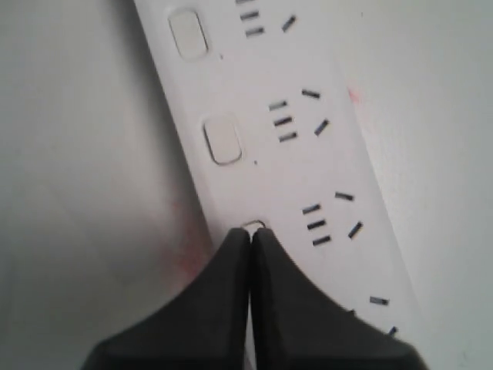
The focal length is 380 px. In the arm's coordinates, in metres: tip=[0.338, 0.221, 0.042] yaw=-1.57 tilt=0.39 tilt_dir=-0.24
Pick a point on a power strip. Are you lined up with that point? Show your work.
Power strip: pixel (252, 81)
Spot straight below the gripper: (235, 245)
Offset right in the image ~ 0.003 m
Offset up in the image ~ 0.069 m
Image right, in the arm's axes = (cos(yaw), sin(yaw)) = (cos(-1.57), sin(-1.57)) = (0.001, -1.000)
Image up, in the arm's axes = (-sin(yaw), cos(yaw)) = (1.000, 0.001)
Move = offset right * image right + offset up * image up = 0.003 * (0.001, -1.000) + 0.069 * (1.000, 0.001) = (0.069, -0.003) m
Goal = tip + move = (0.338, 0.221) + (0.069, -0.003) = (0.407, 0.218) m
Distance to move = sqrt(0.069**2 + (-0.003)**2) = 0.069 m
Lined up (within 0.02 m)? 0.069 >= 0.02, so no
